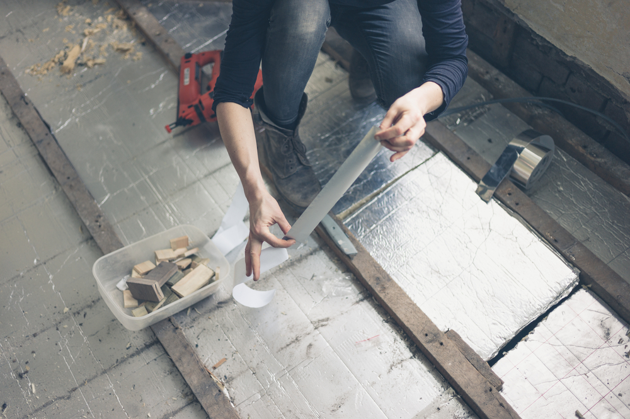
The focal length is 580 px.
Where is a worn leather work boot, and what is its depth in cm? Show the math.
Location: (286, 157)
Endpoints: (261, 89), (305, 207)
Size in the image = sqrt((305 - 261)^2 + (207 - 89)^2) = 126 px
True size: about 28.7 cm
Depth = focal length * true size / size in the image = 580 * 28.7 / 126 = 132.1 cm
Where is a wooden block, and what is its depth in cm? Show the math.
Location: (193, 281)
Endpoints: (175, 293), (211, 269)
Size in the image = sqrt((211 - 175)^2 + (293 - 269)^2) = 43 px
True size: about 9.0 cm
Depth = focal length * true size / size in the image = 580 * 9.0 / 43 = 121.4 cm
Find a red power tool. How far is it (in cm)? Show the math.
Location: (194, 92)
Endpoints: (170, 132), (219, 50)
Size in the image = sqrt((219 - 170)^2 + (132 - 50)^2) = 96 px
True size: about 24.4 cm
Depth = focal length * true size / size in the image = 580 * 24.4 / 96 = 147.4 cm
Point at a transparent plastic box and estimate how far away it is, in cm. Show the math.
Location: (145, 252)
Endpoints: (98, 290), (220, 252)
Size in the image = sqrt((220 - 98)^2 + (290 - 252)^2) = 128 px
True size: about 27.1 cm
Depth = focal length * true size / size in the image = 580 * 27.1 / 128 = 122.8 cm
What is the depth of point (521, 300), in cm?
121.8
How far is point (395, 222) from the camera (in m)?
1.33
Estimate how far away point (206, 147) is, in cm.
144.6
